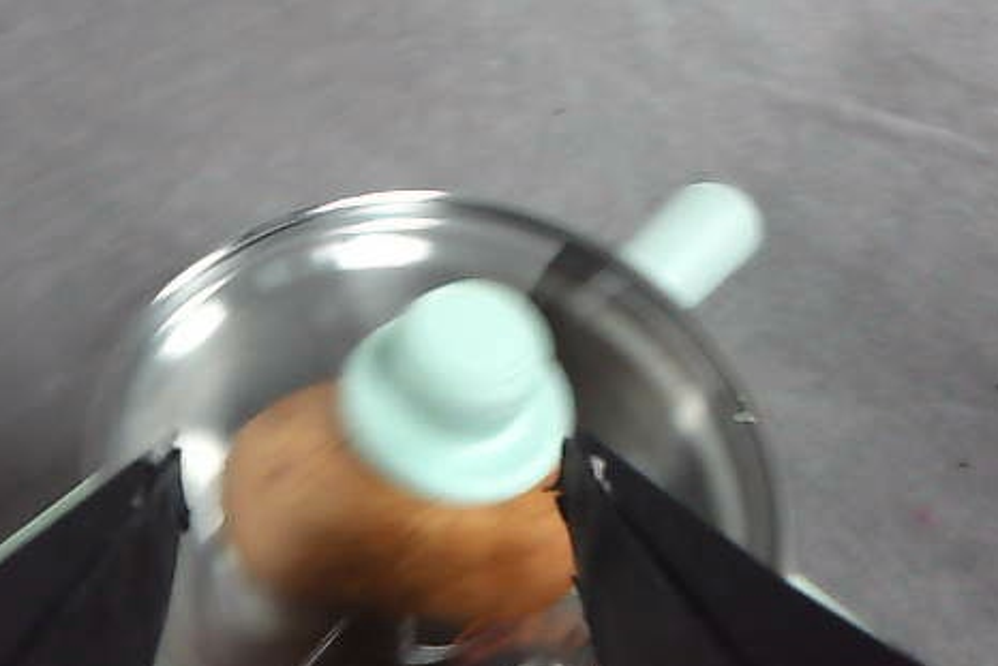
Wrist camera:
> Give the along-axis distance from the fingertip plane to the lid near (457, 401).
6.5 cm
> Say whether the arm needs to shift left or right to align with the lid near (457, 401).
right
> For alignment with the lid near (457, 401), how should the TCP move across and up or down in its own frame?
right by 1.5 cm, then down by 2.8 cm
